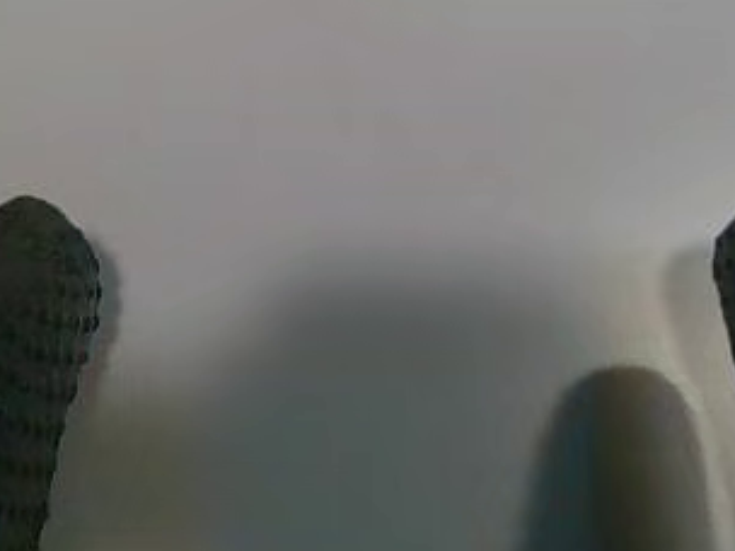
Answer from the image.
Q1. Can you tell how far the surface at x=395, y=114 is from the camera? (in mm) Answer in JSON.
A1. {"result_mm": 120}

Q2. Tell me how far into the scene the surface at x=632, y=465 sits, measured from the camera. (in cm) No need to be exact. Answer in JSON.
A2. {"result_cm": 10}

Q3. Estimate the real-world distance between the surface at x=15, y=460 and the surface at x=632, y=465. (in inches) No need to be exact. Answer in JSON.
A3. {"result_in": 2}

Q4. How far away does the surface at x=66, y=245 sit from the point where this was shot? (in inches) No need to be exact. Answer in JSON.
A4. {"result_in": 4}

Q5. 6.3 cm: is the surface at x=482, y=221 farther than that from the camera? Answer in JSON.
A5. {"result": true}

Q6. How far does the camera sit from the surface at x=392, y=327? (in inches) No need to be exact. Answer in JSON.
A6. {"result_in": 4}

